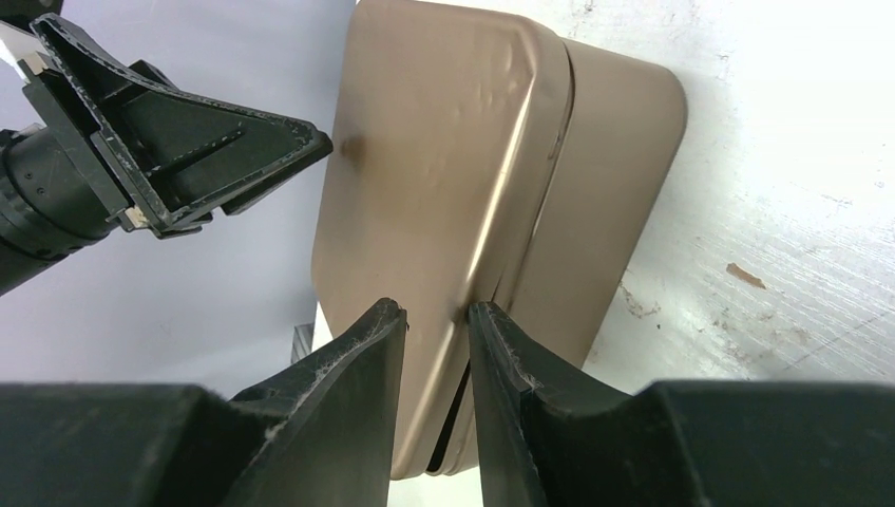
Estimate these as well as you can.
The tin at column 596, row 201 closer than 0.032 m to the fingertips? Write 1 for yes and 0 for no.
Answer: 0
